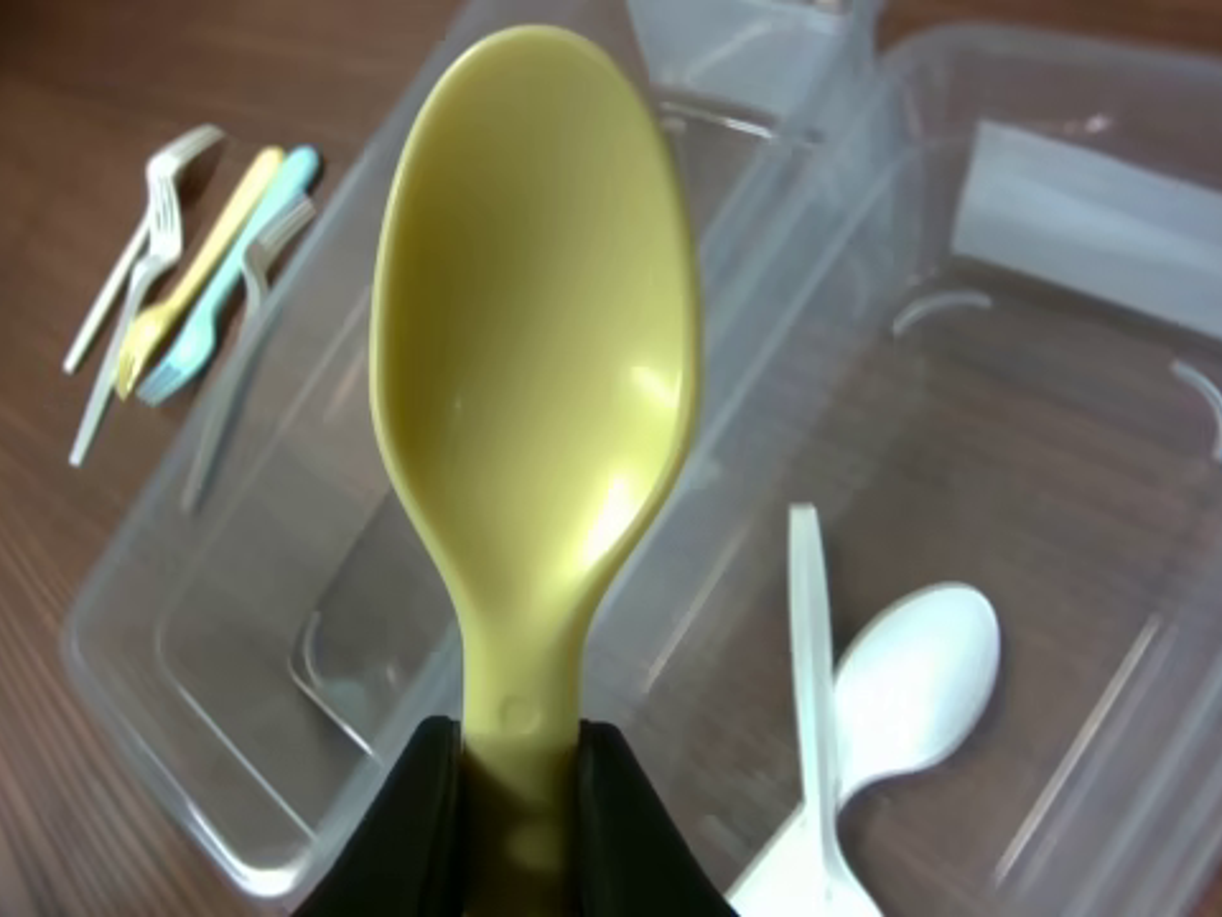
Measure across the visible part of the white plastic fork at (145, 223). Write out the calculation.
True size: about 16.2 cm
Endpoints: (67, 373), (198, 125)
Apparent size = sqrt((198 - 67)^2 + (373 - 125)^2) = 280 px
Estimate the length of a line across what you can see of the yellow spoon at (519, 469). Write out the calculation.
True size: about 3.0 cm
Endpoints: (390, 469), (675, 469)
Apparent size = 675 - 390 = 285 px
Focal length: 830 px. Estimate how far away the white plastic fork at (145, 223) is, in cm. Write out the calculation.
Distance = focal length * true size / apparent size = 830 * 16.2 / 280 = 48.0 cm
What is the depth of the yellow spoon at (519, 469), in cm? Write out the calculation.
Distance = focal length * true size / apparent size = 830 * 3.0 / 285 = 8.7 cm
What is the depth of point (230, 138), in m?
0.48
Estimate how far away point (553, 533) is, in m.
0.09
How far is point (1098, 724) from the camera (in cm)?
22.9
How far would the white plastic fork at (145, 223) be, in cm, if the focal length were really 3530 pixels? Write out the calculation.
Distance = focal length * true size / apparent size = 3530 * 16.2 / 280 = 204.2 cm
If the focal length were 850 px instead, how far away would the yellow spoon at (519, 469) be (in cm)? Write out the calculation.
Distance = focal length * true size / apparent size = 850 * 3.0 / 285 = 8.9 cm
